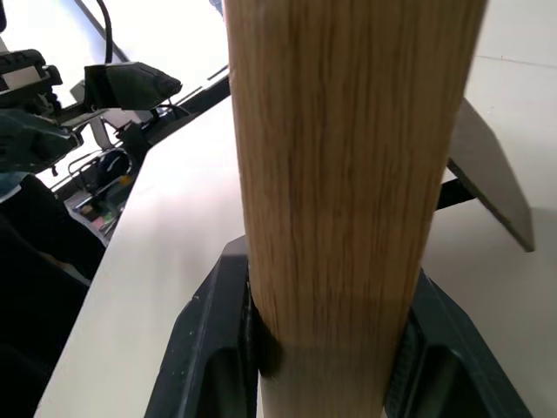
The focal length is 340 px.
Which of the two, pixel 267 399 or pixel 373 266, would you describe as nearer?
pixel 373 266

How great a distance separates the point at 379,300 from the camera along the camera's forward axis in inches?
2.29

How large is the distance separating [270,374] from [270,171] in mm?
43

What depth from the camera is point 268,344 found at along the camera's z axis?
66mm

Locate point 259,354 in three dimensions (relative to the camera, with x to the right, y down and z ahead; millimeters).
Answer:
(-3, 29, 67)

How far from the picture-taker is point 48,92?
22.6 cm

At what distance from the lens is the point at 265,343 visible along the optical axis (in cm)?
6.6

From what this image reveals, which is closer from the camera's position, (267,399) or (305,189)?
(305,189)

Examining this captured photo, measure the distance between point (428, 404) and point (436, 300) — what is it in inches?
0.72

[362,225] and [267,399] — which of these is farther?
[267,399]

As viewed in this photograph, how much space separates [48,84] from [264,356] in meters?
0.24

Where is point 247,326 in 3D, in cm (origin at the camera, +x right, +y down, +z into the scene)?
(-0.5, 2.1, 6.2)

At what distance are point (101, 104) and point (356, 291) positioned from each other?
9.65 inches

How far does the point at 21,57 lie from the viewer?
219mm

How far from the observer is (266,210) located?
0.05 meters

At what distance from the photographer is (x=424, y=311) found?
0.206 ft

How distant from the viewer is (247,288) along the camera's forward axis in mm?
68

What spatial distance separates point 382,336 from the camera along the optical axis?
0.06 metres

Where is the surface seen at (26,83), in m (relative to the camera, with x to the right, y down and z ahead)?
(-0.156, -0.080, 0.215)

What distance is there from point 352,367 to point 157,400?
0.04 meters
